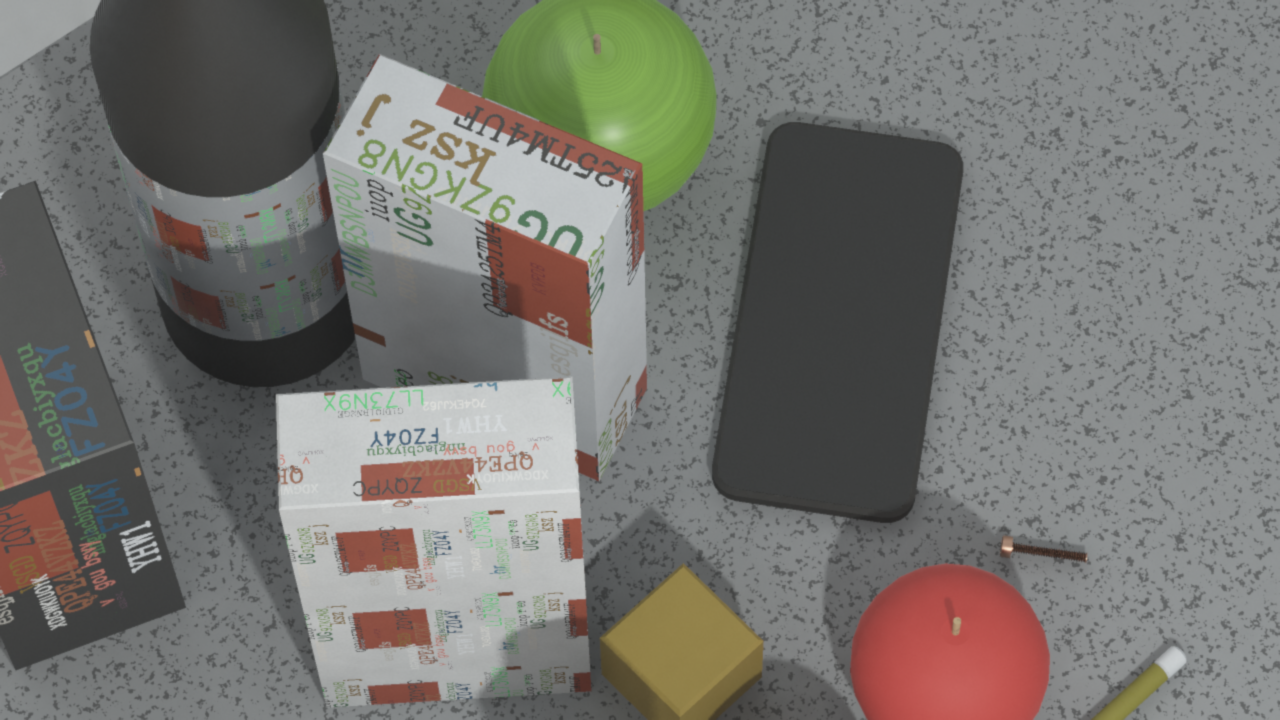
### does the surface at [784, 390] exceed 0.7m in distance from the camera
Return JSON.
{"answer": true}

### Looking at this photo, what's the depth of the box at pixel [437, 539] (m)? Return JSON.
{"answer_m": 1.25}

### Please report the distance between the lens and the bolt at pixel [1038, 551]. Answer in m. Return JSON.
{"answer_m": 1.40}

